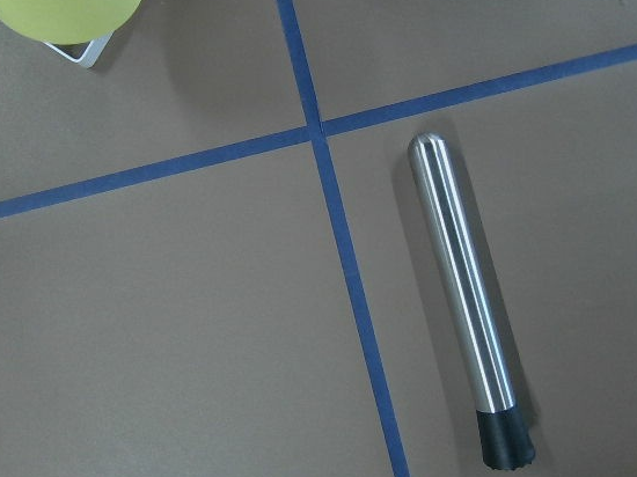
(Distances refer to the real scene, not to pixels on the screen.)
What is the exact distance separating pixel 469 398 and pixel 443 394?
0.017 m

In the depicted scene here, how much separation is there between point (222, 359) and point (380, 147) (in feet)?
0.552

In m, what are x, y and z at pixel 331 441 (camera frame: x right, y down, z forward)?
(0.009, 0.131, 0.349)

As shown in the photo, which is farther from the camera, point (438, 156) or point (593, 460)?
point (593, 460)

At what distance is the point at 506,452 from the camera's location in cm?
32.4

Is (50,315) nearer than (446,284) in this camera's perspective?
No

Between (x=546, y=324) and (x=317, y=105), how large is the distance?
0.201 m

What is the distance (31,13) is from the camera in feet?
0.787

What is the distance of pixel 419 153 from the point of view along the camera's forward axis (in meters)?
0.324

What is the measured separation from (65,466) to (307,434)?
0.519 ft

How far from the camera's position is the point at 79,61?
0.329m

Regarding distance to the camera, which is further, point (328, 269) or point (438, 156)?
point (328, 269)

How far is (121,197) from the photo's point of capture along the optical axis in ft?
1.131

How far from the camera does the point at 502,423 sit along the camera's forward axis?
0.324m

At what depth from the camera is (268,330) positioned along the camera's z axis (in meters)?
0.346

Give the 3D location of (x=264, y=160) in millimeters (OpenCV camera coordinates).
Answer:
(-34, -49, 341)

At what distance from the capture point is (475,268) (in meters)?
0.324

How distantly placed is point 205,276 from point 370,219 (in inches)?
4.36

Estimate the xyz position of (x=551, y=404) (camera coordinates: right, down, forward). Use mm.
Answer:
(151, 107, 343)

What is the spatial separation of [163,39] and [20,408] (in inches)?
9.95

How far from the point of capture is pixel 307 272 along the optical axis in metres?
0.344
